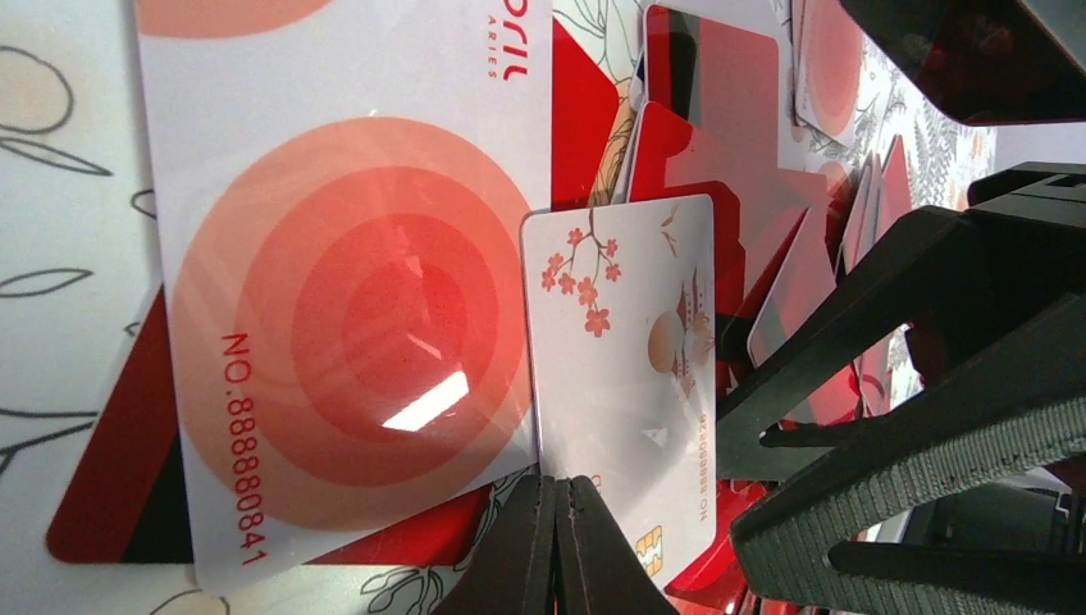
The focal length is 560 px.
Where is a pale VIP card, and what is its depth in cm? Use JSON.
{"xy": [348, 182], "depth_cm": 6.6}
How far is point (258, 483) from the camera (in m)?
0.062
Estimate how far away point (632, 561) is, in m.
0.064
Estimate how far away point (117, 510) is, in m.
0.054
